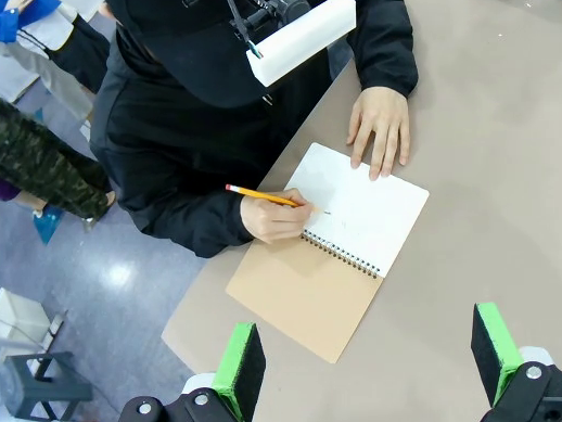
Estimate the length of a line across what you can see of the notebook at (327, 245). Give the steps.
Real span ≈ 26.5 cm
Edge pixels: (279, 329), (368, 175)
Apparent span = √((368 − 279)² + (329 − 175)²) = 178 px
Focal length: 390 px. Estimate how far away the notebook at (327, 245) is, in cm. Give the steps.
Distance from the camera = focal length × real span / apparent span = 390 × 26.5 / 178 = 58.1 cm
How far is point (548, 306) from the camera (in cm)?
46.0
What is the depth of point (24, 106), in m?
2.636
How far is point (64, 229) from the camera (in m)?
1.954
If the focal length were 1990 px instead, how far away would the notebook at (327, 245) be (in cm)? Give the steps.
Distance from the camera = focal length × real span / apparent span = 1990 × 26.5 / 178 = 296.3 cm
